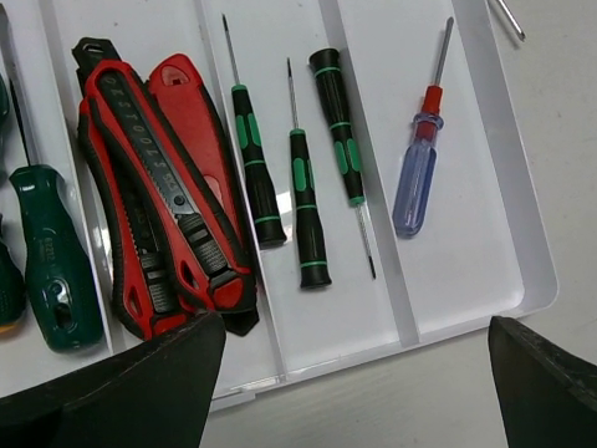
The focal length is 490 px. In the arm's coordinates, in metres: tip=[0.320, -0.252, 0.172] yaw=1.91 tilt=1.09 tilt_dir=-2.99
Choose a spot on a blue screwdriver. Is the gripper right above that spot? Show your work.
Blue screwdriver: pixel (421, 156)
Going straight down, the gripper lands at: (284, 340)
Offset right in the image ≈ 0.085 m
Offset up in the image ≈ 0.120 m
Image right, in the arm's axes = (cos(yaw), sin(yaw)) = (cos(1.91), sin(1.91)) = (-0.333, 0.943)
Image up, in the arm's axes = (-sin(yaw), cos(yaw)) = (-0.943, -0.333)
Move = offset right × image right + offset up × image up = 0.085 × (-0.333, 0.943) + 0.120 × (-0.943, -0.333) = (-0.141, 0.040) m
Goal = tip + move = (0.320, -0.252) + (-0.141, 0.040) = (0.179, -0.212) m
Distance to move = √((-0.141)² + 0.040²) = 0.147 m
Lined up (within 0.02 m)? 0.147 ≥ 0.02, so no
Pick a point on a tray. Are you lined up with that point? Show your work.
Tray: pixel (478, 261)
Going straight down, the gripper lands at: (284, 340)
Offset right in the image ≈ 0.135 m
Offset up in the image ≈ 0.055 m
Image right, in the arm's axes = (cos(yaw), sin(yaw)) = (cos(1.91), sin(1.91)) = (-0.333, 0.943)
Image up, in the arm's axes = (-sin(yaw), cos(yaw)) = (-0.943, -0.333)
Move = offset right × image right + offset up × image up = 0.135 × (-0.333, 0.943) + 0.055 × (-0.943, -0.333) = (-0.097, 0.109) m
Goal = tip + move = (0.320, -0.252) + (-0.097, 0.109) = (0.223, -0.143) m
Distance to move = √((-0.097)² + 0.109²) = 0.146 m
Lined up (within 0.02 m)? 0.146 ≥ 0.02, so no
